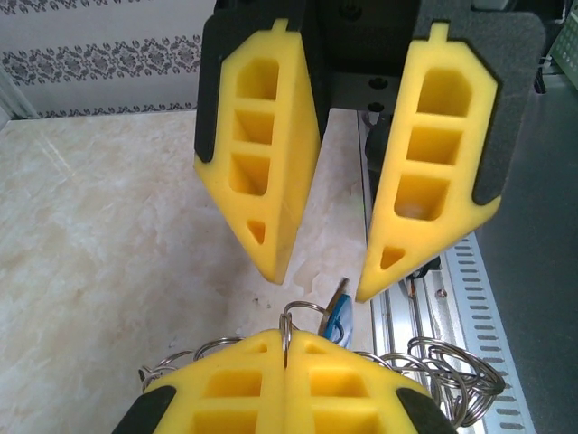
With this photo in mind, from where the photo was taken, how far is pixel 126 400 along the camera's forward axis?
0.357 meters

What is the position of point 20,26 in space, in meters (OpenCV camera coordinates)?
(-0.486, -0.357, 0.651)

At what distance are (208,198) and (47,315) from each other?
0.249 meters

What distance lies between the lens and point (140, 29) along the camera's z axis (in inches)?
24.99

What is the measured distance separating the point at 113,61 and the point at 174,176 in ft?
1.041

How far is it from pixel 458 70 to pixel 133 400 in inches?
15.78

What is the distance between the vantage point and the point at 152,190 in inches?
21.53

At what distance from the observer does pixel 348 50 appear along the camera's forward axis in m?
0.116

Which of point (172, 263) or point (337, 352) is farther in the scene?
point (172, 263)

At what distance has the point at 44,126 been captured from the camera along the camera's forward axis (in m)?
0.705

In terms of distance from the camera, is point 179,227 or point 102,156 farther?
point 102,156

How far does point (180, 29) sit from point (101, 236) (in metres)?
0.391

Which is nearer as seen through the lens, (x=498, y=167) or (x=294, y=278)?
(x=498, y=167)

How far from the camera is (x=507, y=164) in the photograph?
0.251 feet

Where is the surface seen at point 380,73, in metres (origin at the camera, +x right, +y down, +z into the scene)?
(0.034, -0.051, 0.123)

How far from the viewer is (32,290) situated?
0.455 meters

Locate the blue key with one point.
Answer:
[340, 312]

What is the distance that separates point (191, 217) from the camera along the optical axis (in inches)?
19.79
